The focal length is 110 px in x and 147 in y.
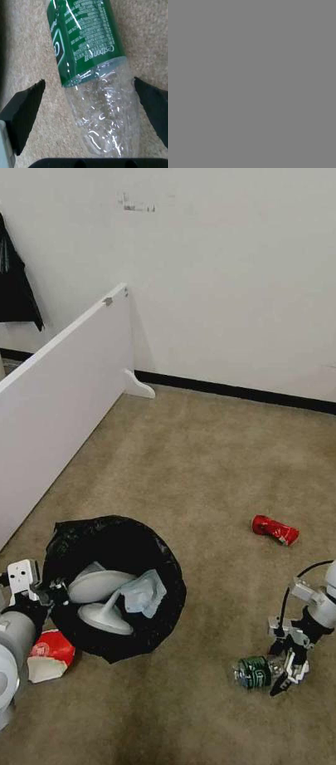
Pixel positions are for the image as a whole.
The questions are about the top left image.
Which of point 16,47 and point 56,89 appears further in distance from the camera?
point 16,47

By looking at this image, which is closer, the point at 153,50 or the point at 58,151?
the point at 153,50

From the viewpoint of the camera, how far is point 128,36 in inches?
5.38

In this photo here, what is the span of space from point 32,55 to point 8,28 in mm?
100

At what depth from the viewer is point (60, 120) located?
0.20 metres

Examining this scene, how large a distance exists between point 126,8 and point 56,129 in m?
0.17

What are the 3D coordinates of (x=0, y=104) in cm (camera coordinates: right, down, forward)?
(-21.6, 4.0, 28.9)

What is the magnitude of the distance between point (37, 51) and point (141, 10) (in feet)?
0.57

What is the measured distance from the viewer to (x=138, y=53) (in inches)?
5.16

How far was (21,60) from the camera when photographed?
0.24m

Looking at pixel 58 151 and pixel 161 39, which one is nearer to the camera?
pixel 161 39

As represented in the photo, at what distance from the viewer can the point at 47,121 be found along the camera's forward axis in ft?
0.69

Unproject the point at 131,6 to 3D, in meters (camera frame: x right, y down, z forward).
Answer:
(0.055, -0.068, 0.134)

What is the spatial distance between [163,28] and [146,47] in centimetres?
1.9

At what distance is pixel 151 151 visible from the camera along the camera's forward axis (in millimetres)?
128

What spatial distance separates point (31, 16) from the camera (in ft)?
0.72

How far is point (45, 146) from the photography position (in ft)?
0.71
